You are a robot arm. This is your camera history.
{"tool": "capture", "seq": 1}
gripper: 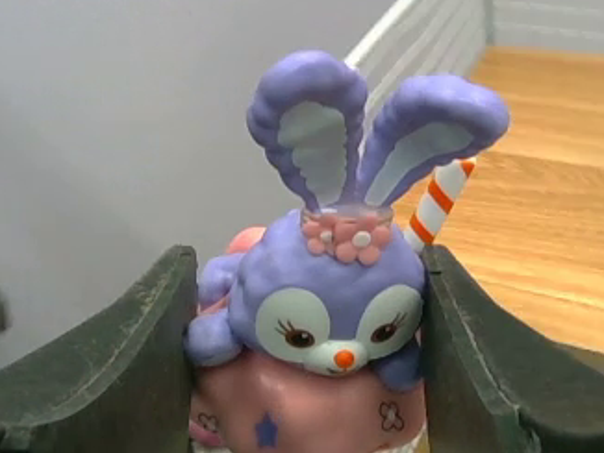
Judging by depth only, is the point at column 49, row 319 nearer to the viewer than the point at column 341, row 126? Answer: no
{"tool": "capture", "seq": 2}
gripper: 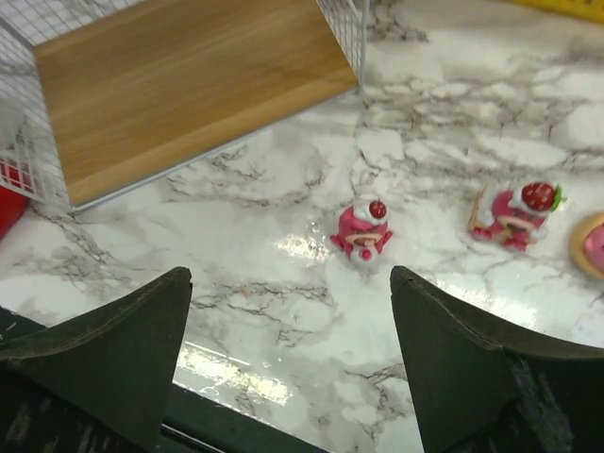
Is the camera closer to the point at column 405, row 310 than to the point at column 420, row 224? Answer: yes
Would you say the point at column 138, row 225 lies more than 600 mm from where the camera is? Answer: no
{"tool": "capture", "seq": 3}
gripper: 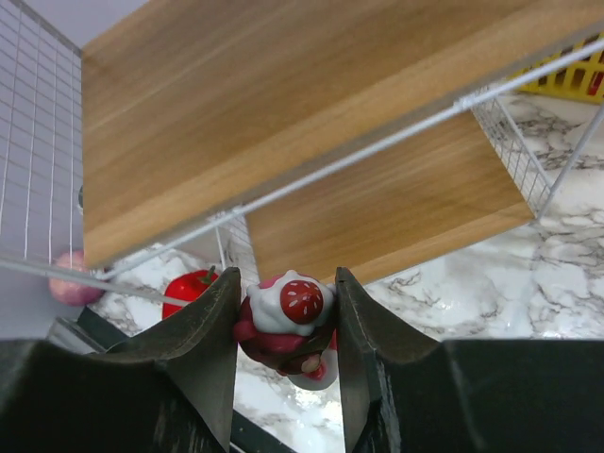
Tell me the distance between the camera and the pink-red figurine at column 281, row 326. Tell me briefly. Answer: Roughly 114 mm from the viewpoint.
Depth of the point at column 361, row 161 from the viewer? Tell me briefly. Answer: Approximately 433 mm.
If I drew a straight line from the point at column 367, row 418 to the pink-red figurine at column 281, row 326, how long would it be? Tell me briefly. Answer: Estimated: 52 mm.
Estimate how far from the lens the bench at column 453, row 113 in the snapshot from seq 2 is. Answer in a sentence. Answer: The depth is 338 mm.
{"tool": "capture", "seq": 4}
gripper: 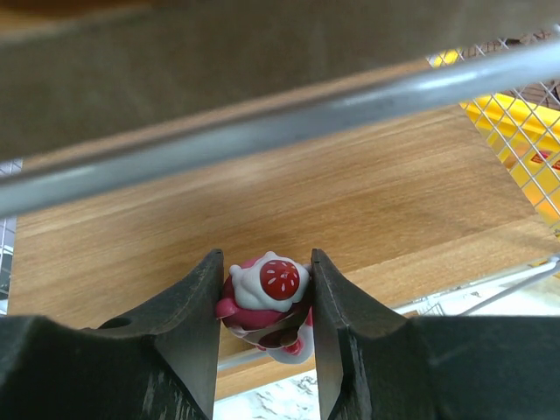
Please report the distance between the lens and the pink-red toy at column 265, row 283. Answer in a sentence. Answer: The pink-red toy at column 265, row 283 sits about 117 mm away.
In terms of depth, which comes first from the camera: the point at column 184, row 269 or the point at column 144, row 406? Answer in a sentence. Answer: The point at column 144, row 406 is nearer.
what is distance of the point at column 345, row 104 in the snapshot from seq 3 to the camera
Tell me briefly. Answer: Roughly 177 mm from the viewpoint.
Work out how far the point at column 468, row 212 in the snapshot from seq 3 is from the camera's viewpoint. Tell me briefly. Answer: About 374 mm from the camera.
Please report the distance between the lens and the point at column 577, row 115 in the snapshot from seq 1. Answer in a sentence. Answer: I'd estimate 318 mm.
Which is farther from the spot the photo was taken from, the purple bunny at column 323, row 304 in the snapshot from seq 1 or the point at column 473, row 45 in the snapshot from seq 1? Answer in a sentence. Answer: It's the point at column 473, row 45 in the snapshot from seq 1.
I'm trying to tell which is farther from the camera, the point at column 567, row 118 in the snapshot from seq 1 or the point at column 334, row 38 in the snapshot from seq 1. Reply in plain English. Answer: Farther: the point at column 334, row 38 in the snapshot from seq 1
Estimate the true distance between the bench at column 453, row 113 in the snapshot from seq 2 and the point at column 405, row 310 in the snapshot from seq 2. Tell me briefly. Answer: About 270 mm.
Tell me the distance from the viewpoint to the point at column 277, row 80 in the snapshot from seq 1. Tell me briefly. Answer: Around 93 mm.
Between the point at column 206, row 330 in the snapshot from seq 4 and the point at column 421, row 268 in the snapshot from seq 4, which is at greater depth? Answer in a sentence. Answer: The point at column 421, row 268 in the snapshot from seq 4 is deeper.
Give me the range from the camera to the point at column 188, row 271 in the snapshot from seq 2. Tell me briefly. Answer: Approximately 300 mm.
